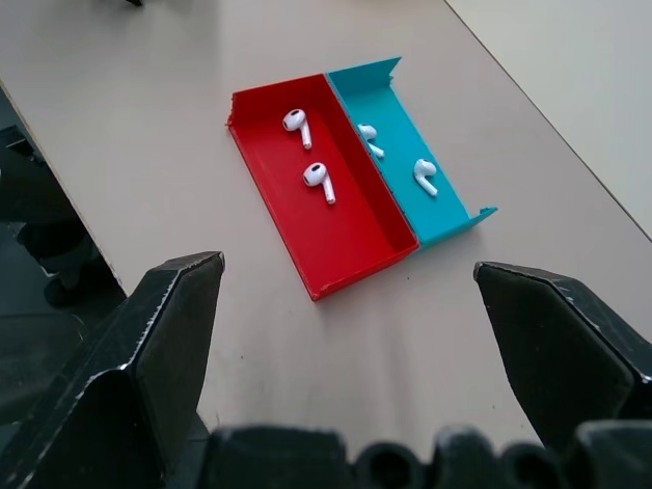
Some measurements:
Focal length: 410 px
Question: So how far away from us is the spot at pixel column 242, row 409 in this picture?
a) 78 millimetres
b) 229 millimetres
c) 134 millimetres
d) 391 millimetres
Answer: b

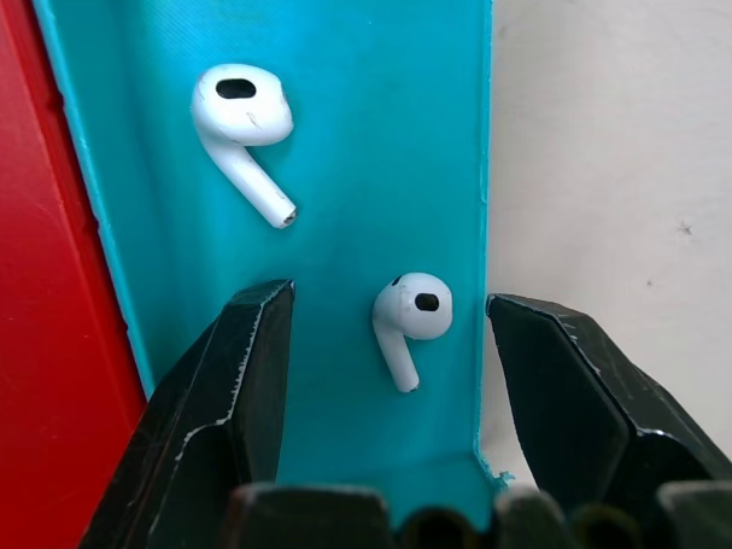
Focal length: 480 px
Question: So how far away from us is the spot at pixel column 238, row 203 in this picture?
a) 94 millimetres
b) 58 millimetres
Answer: a

